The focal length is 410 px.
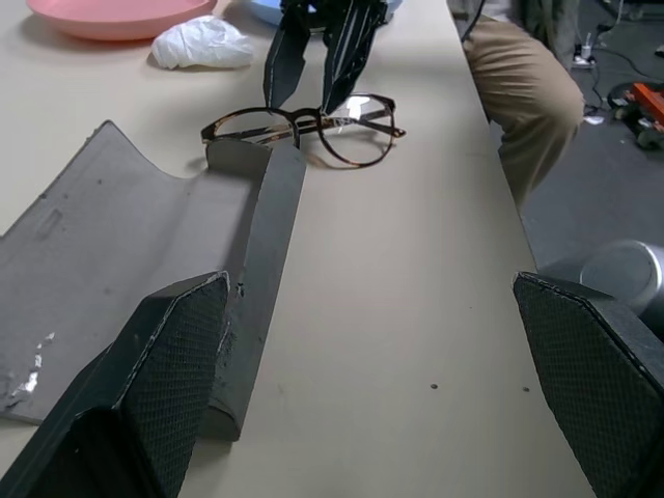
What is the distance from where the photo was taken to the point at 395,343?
17.7 cm

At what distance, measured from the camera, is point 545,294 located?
87mm

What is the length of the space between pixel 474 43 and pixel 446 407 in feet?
3.25

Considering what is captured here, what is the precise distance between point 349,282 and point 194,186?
0.389 ft

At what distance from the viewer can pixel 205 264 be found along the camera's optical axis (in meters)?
0.21

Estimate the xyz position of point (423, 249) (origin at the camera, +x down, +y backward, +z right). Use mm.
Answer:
(-1, -214, 48)

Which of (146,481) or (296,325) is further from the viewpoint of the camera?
(296,325)

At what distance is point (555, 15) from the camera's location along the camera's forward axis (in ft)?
3.02

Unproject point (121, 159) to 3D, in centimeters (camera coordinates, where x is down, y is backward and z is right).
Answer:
(-5.2, -22.7, -11.8)

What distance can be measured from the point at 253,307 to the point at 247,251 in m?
0.02

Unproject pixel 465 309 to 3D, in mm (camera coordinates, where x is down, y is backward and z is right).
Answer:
(27, -188, 62)

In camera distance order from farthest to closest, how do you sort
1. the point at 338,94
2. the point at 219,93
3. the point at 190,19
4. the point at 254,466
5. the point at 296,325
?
the point at 190,19 → the point at 219,93 → the point at 338,94 → the point at 296,325 → the point at 254,466

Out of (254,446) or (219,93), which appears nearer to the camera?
(254,446)

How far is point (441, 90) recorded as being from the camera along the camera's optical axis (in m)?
0.33

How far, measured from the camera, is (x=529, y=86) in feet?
2.82

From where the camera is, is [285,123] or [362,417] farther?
[285,123]

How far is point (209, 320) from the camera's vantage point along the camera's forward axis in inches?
3.45

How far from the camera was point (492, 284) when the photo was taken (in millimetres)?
198

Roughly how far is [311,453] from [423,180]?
172 millimetres

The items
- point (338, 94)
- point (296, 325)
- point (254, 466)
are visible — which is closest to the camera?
point (254, 466)

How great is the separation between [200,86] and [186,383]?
0.32 m

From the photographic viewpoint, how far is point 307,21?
265mm

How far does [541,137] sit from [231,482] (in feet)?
3.10
